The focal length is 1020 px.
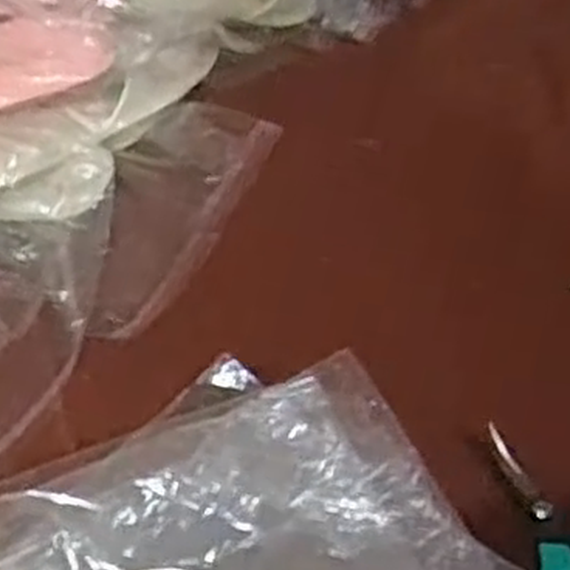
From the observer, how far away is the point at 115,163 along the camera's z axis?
72.4cm

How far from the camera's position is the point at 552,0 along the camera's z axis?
878 millimetres

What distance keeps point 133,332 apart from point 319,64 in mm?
313

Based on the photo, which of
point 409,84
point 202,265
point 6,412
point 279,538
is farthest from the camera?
point 409,84

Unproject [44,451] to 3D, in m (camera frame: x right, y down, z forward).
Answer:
(-0.140, 0.097, 0.592)

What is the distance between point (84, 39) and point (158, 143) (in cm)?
9.8

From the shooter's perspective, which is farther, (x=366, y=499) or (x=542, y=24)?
(x=542, y=24)

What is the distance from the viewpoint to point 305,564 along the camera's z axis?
50.1cm

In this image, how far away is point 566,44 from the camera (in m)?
0.83

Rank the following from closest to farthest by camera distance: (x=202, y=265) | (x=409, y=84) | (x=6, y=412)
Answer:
(x=6, y=412) → (x=202, y=265) → (x=409, y=84)

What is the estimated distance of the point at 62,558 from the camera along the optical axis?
51.2cm

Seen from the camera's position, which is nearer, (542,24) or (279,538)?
(279,538)

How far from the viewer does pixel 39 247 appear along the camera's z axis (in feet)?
2.20

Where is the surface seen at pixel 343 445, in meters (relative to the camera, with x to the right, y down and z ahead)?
(0.030, 0.083, 0.529)

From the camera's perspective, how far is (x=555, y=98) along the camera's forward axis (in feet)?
2.61

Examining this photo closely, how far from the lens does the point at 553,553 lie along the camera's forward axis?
20.54 inches

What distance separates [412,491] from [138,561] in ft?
0.46

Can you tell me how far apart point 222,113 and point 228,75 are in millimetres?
61

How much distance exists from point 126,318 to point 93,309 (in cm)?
2.1

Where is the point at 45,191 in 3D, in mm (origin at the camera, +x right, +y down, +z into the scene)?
(-162, -63, 689)

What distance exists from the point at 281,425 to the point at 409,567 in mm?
98

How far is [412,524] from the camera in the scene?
509 mm
